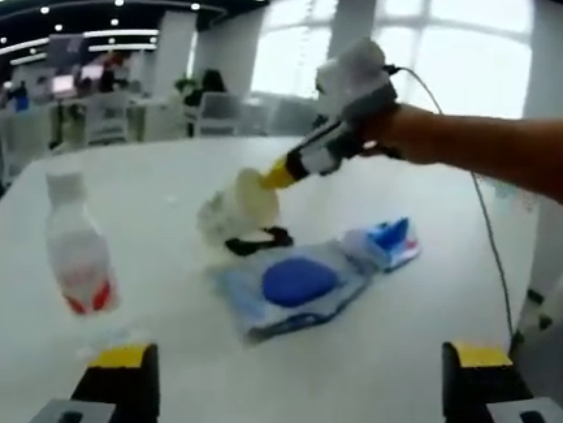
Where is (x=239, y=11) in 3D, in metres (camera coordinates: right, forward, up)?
(-0.896, 4.447, 4.032)

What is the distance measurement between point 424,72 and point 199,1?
440.9 cm

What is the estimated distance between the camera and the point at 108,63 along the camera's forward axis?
4248mm

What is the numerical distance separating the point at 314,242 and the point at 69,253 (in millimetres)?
373

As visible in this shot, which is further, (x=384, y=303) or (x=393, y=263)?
(x=393, y=263)

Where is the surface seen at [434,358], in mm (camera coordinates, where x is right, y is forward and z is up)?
(177, 251, -169)

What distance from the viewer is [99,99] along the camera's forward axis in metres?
2.274

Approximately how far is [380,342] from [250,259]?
0.654 ft

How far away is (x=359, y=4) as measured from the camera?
8.300 ft

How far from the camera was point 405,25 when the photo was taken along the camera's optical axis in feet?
7.215

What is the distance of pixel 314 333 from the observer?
28.0 cm

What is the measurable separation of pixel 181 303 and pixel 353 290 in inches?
8.58

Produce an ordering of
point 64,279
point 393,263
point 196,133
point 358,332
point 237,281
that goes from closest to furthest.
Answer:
point 64,279 → point 358,332 → point 237,281 → point 393,263 → point 196,133

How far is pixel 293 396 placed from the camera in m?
0.206

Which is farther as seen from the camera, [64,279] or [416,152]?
[416,152]

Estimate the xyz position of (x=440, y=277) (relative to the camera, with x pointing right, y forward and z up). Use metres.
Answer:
(0.270, 0.406, -0.110)

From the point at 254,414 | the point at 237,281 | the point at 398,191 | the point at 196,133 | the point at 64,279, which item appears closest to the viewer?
the point at 64,279

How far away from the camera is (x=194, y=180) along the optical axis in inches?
25.71

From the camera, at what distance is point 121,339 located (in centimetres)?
22.8

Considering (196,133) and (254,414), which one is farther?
(196,133)

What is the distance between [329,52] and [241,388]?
3.633 meters

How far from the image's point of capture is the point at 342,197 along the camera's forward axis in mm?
691

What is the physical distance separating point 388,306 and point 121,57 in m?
6.271
